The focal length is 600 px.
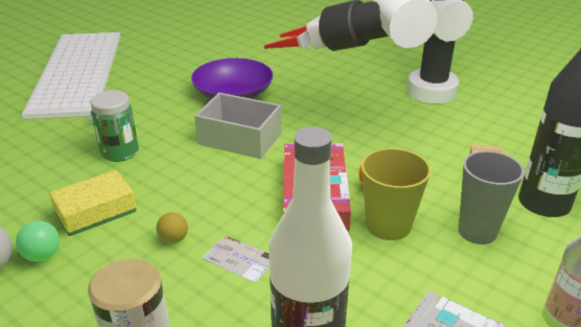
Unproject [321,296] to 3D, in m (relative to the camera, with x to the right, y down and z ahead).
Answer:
(0.027, 0.118, 0.534)

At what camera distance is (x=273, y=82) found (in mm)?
1220

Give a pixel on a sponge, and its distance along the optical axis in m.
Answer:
[93, 203], 0.837 m

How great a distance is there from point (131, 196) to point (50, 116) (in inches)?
13.43

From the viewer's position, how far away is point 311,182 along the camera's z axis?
490 mm

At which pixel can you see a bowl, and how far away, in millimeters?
(232, 77), 1214 millimeters

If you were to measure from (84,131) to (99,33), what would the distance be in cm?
39.5

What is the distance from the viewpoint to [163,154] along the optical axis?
100.6cm

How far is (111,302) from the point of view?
23.23 inches

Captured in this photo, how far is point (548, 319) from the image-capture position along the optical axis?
2.308ft

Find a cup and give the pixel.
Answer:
(389,201)

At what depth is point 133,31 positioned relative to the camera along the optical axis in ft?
4.693

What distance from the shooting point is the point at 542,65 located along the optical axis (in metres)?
1.280

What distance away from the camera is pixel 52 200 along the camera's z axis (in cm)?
84.8

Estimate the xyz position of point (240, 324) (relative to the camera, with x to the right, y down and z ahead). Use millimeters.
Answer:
(-59, 190, 707)

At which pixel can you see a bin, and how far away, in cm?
(235, 133), 98.4 cm
